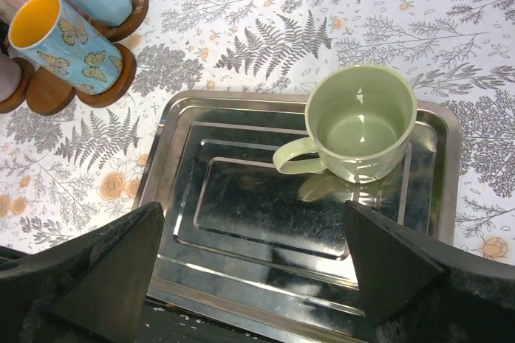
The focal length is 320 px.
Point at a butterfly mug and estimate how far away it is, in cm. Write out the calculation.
Pixel: (54, 37)
Edges: (48, 69), (87, 21)
Size in the image = sqrt((87 - 48)^2 + (69 - 21)^2) = 62 px
True size: about 8.0 cm
Distance = focal length * true size / size in the image = 320 * 8.0 / 62 = 41.3 cm
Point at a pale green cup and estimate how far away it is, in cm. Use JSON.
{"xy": [360, 105], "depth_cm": 32.4}
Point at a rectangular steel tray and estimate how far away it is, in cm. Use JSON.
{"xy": [254, 265], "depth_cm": 34.0}
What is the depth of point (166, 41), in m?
0.485
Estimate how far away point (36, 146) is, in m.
0.511
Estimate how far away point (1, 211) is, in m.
0.493
